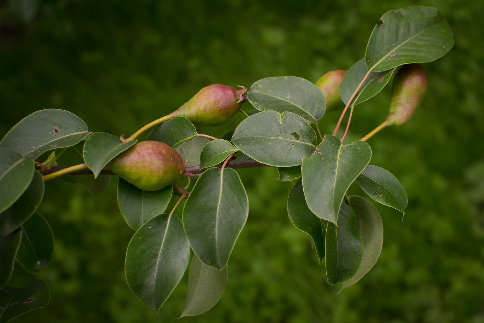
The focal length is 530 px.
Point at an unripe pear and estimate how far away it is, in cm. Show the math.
Location: (148, 165)
Edges: (109, 164), (184, 166)
Span in the image = sqrt((184 - 109)^2 + (166 - 164)^2) = 75 px
Actual span: about 4.5 cm
Depth = focal length * actual span / span in the image = 530 * 4.5 / 75 = 31.8 cm
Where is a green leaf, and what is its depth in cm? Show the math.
Location: (215, 215)
Edges: (208, 264), (224, 168)
Span in the image = sqrt((224 - 208)^2 + (264 - 168)^2) = 97 px
Actual span: about 5.7 cm
Depth = focal length * actual span / span in the image = 530 * 5.7 / 97 = 31.1 cm
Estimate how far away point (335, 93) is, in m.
0.398
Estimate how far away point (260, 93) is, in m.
0.370
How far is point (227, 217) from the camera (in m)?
0.311
